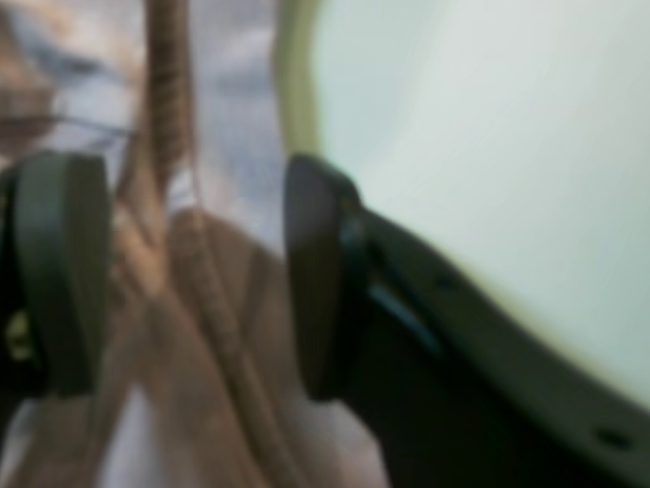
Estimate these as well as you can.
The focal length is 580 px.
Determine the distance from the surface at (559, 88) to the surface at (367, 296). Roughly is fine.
10 centimeters
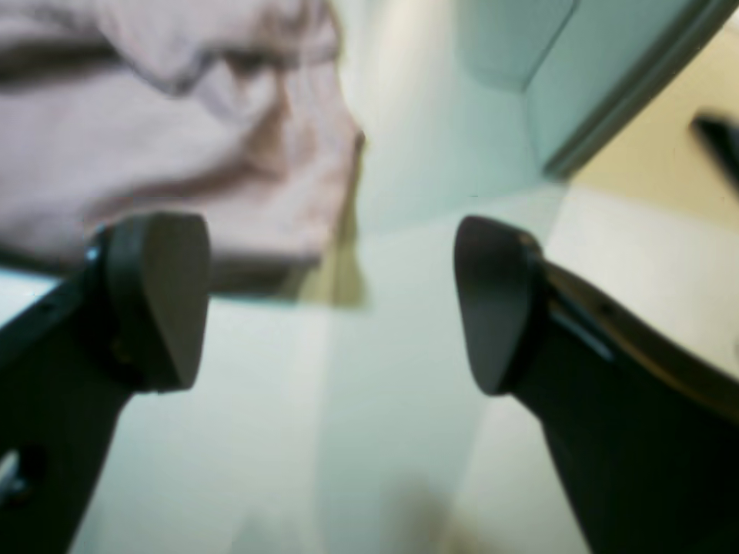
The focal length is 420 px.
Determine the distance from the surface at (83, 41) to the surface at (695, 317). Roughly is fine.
46 centimeters
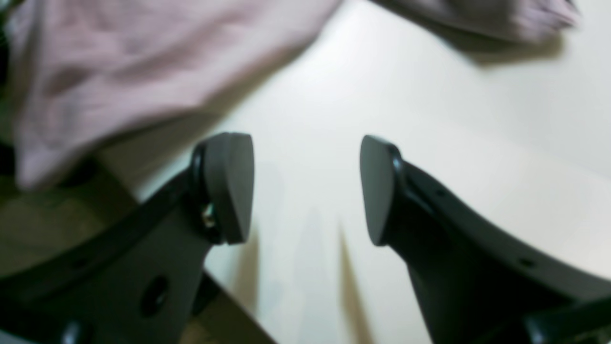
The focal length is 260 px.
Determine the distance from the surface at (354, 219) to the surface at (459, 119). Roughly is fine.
9 centimeters
